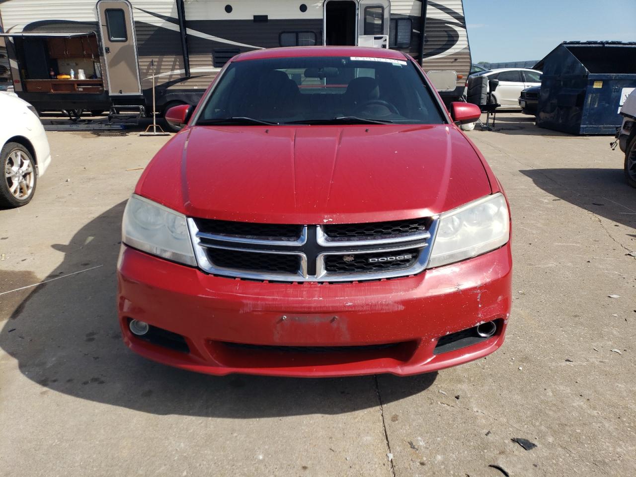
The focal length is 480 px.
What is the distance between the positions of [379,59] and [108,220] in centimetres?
318

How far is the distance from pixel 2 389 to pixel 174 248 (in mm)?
1235

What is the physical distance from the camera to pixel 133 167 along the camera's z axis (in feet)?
24.8

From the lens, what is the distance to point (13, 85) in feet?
38.4

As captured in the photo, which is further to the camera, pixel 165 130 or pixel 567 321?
pixel 165 130

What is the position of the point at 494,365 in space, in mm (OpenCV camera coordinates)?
(932, 672, 2520)

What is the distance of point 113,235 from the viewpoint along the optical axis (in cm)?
448

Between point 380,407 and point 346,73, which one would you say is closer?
point 380,407

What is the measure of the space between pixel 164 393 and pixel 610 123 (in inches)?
463

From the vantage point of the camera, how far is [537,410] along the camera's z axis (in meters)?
2.19

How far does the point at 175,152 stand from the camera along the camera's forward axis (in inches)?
101

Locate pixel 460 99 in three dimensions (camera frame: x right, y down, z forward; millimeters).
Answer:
(3378, -3308, 11336)

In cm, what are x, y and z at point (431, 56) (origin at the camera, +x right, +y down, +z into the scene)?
(254, -408, 1074)

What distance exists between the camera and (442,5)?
10.5 m

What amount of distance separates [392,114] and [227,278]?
5.67ft

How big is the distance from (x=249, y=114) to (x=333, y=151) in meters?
0.92

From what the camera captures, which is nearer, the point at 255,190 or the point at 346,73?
the point at 255,190

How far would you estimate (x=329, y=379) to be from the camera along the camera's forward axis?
2.39 m

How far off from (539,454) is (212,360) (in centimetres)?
139

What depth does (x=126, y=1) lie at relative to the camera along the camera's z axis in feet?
34.3

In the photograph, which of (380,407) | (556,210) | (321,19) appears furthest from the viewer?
(321,19)

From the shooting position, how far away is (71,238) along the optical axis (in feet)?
14.5

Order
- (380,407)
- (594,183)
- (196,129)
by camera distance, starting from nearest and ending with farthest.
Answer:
(380,407), (196,129), (594,183)
